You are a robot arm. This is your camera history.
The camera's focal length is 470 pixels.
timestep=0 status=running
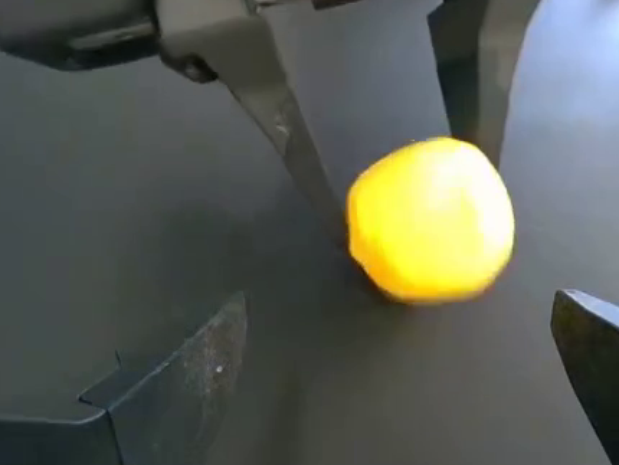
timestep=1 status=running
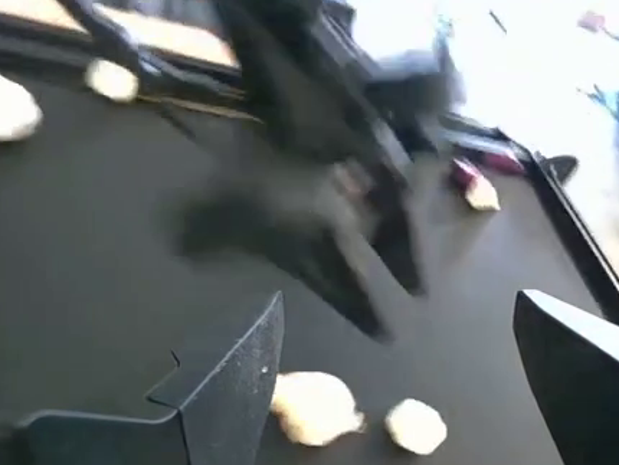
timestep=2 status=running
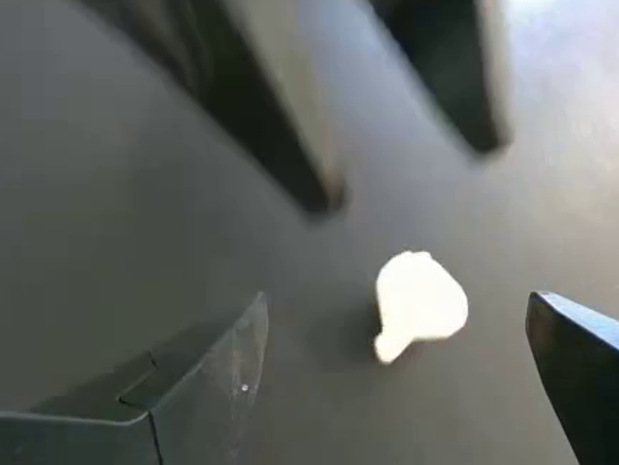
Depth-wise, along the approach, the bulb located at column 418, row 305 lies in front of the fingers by 5.2 cm.
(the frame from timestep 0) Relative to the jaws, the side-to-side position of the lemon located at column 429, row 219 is 0.7 cm to the right.
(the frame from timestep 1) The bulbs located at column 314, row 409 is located 20.9 cm from the end effector's fingertips.
